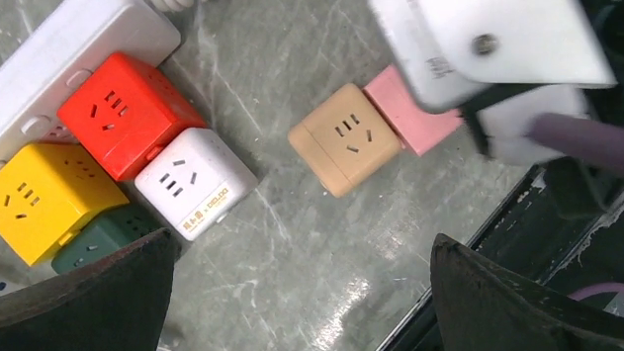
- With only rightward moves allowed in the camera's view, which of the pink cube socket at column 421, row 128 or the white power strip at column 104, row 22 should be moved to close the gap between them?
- The white power strip.
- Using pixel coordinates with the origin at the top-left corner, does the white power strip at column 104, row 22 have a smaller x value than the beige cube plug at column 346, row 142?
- Yes.
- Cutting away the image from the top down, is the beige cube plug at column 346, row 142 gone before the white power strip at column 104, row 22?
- No.
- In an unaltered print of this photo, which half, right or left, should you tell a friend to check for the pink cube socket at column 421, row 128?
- Right.
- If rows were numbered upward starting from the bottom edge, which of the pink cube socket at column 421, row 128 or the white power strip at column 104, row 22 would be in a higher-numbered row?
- The white power strip.
